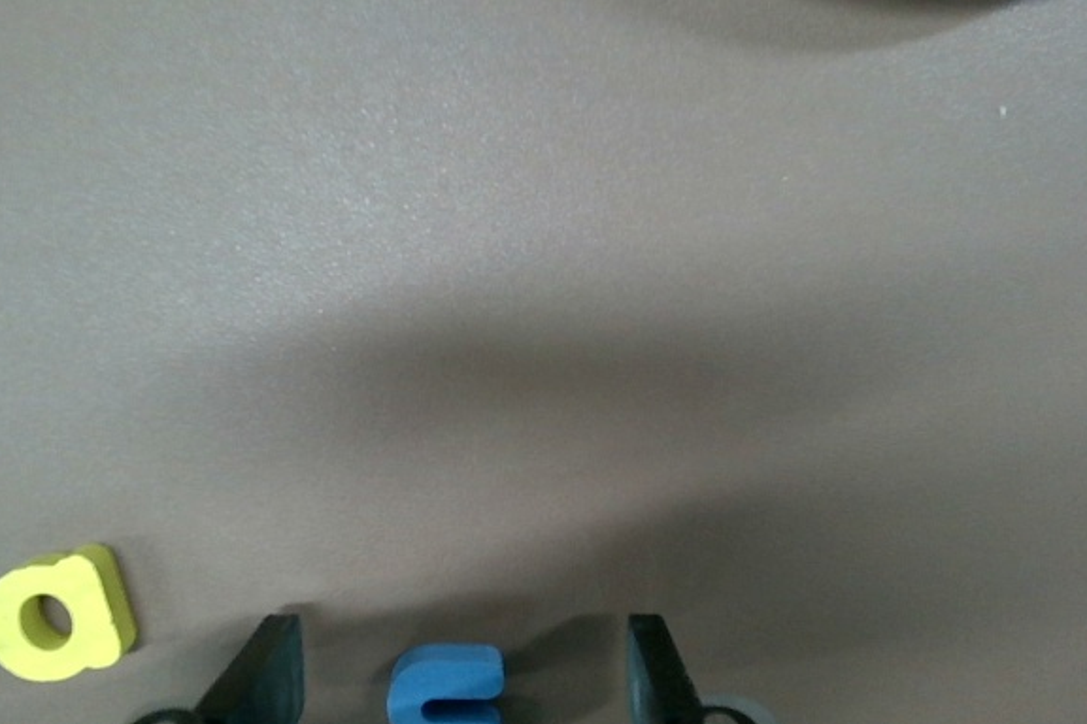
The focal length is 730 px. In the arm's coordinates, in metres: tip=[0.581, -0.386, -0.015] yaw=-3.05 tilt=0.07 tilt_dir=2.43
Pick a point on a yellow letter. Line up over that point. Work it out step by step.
Yellow letter: at (82, 577)
Going straight down, the gripper lands at: (463, 644)
Gap right in the picture ≈ -0.076 m
Gap up in the picture ≈ 0.023 m
Picture right, in the arm's axes = (cos(yaw), sin(yaw)) = (cos(-3.05), sin(-3.05)) = (-0.996, -0.091)
Picture up, in the arm's axes = (-sin(yaw), cos(yaw)) = (0.091, -0.996)
Move = gap right × picture right + gap up × picture up = -0.076 × (-0.996, -0.091) + 0.023 × (0.091, -0.996) = (0.078, -0.016) m
Goal = tip + move = (0.581, -0.386) + (0.078, -0.016) = (0.659, -0.402) m
Distance to move = √(0.078² + (-0.016)²) = 0.080 m
Lined up before moving (within 0.02 m)? 0.080 ≥ 0.02, so no
